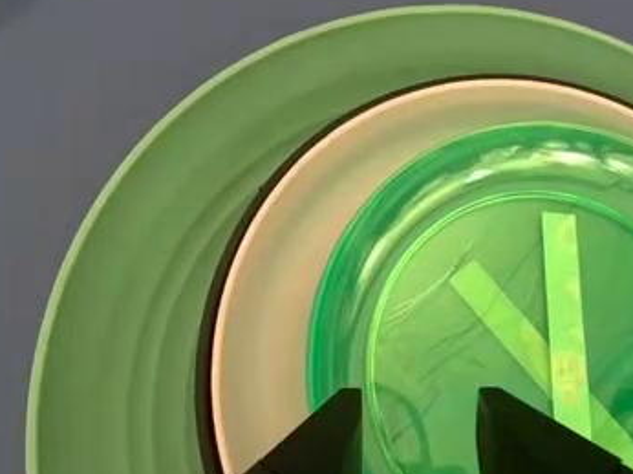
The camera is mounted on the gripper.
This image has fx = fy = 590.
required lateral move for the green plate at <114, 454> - left
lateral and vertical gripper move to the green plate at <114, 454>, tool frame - left: 8.2 centimeters / down: 4.3 centimeters
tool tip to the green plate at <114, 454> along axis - 4.9 centimeters
